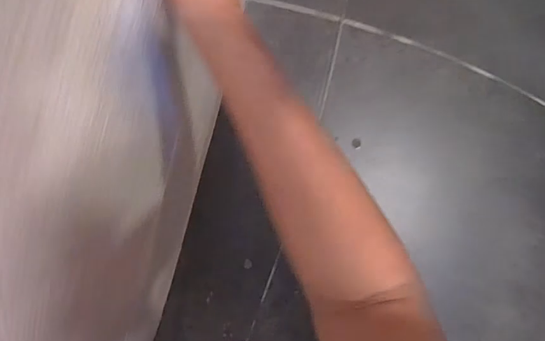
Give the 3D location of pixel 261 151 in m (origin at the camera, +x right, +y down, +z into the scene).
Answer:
(-0.007, -0.012, 0.247)

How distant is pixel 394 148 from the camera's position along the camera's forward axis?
1.842ft

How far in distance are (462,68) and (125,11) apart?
1.664 ft

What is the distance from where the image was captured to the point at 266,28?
563mm

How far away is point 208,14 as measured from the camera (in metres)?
0.214

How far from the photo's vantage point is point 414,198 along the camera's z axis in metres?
0.567

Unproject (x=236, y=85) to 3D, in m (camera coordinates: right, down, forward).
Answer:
(-0.020, -0.050, 0.230)

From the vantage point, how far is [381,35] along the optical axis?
0.556 metres

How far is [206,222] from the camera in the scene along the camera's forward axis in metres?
0.585

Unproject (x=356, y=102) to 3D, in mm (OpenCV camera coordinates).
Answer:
(126, -98, 563)

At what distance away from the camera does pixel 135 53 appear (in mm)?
265

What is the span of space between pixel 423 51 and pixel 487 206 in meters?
0.254

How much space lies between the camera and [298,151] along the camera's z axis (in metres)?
0.242

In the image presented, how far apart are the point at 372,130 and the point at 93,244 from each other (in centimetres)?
42.1

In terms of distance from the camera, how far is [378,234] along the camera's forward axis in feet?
0.837
